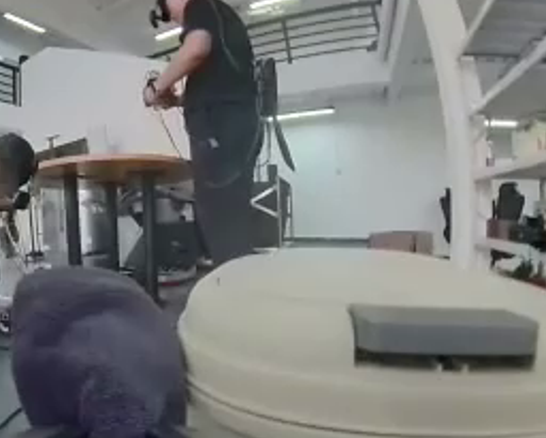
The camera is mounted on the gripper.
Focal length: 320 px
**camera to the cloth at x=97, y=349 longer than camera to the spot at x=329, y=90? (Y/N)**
N

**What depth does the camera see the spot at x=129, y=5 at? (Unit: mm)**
The spot at x=129, y=5 sits about 6520 millimeters away.

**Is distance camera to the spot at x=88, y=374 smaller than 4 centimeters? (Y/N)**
N

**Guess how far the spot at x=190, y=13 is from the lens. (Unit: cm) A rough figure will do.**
Roughly 140 centimeters.

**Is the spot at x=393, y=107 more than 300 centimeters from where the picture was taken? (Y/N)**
Y

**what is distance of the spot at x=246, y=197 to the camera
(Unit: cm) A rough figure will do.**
The depth is 144 centimeters.

